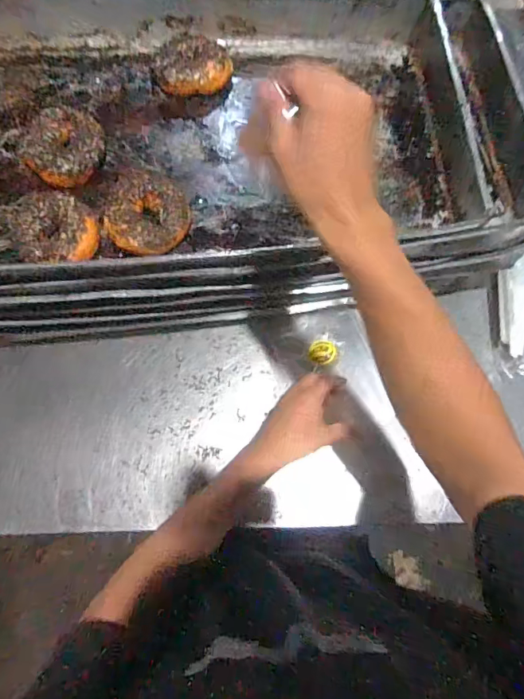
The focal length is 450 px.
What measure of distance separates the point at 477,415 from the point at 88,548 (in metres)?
0.527

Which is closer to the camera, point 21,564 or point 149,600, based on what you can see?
point 149,600

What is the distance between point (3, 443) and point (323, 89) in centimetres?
62.4

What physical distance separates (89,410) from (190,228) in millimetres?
312

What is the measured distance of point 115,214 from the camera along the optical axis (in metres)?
0.508

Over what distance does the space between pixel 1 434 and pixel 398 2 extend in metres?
0.821

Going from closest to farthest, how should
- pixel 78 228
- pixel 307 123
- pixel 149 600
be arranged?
pixel 307 123 → pixel 149 600 → pixel 78 228

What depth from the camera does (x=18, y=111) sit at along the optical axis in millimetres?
573

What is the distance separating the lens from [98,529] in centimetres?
60.4

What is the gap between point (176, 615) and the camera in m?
0.396

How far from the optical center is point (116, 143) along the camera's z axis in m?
0.578

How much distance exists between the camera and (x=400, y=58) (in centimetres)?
64.7

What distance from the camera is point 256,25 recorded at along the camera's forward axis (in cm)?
63.4

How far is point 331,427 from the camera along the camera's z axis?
496 mm

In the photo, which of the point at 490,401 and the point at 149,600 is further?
the point at 149,600

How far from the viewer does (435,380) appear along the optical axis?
0.323m

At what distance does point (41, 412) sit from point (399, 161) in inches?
24.15

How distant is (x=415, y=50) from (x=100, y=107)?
1.469 ft

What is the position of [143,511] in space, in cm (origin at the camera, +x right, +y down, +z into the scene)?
(-16.0, 21.9, 60.9)

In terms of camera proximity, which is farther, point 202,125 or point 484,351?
point 484,351

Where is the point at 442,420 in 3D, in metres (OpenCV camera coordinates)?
(0.130, 0.051, 0.324)

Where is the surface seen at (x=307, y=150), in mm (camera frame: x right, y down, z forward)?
(30, -130, 293)

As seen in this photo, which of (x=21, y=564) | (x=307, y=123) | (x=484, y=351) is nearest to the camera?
(x=307, y=123)
